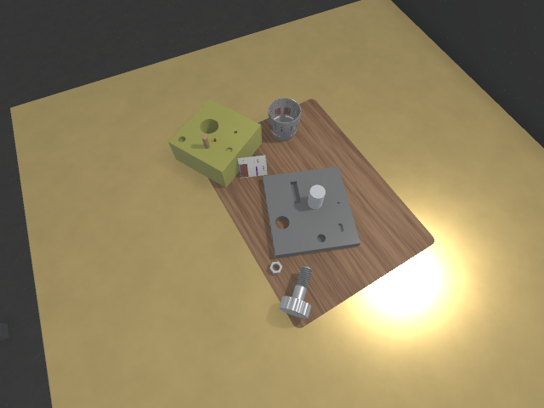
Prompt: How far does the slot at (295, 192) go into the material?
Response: 0.4 in

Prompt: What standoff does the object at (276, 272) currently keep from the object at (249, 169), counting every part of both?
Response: 7.2 in

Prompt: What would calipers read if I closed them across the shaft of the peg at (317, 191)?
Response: 1.1 in

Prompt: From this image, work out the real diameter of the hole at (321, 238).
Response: 0.6 in

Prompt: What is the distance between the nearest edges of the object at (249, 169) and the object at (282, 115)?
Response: 2.7 in

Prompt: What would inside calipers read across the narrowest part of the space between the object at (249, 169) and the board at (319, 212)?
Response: 0.4 in

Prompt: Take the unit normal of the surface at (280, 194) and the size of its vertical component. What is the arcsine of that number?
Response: 90°

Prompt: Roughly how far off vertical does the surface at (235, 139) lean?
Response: 90°

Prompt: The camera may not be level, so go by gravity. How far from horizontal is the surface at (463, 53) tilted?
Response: 90°

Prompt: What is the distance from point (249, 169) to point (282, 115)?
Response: 5.9 in

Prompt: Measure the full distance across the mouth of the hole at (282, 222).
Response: 1.0 in

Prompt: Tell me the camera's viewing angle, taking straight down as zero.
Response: 27°

